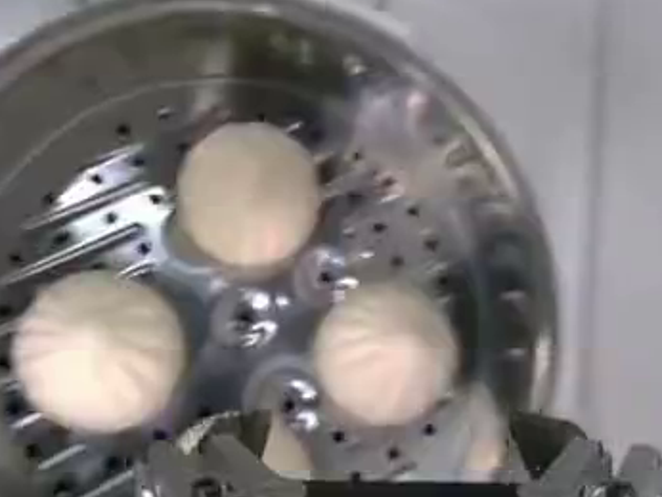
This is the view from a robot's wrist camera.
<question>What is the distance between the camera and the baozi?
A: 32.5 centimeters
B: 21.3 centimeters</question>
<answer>A: 32.5 centimeters</answer>
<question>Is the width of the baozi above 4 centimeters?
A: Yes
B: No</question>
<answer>A: Yes</answer>
